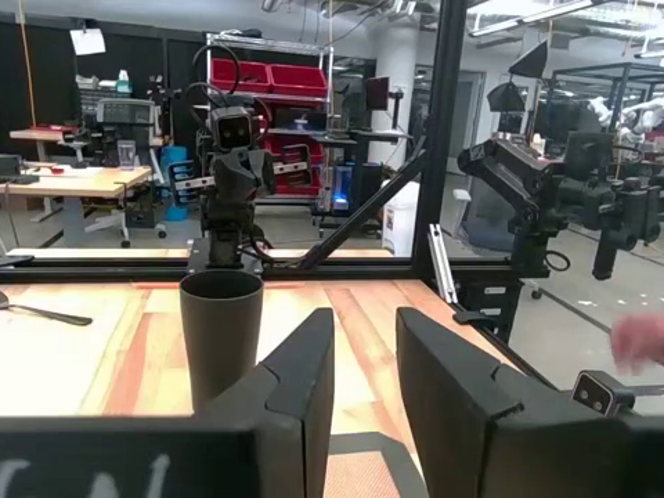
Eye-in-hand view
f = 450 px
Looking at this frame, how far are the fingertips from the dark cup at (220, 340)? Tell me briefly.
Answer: About 28.8 cm from the dark cup at (220, 340).
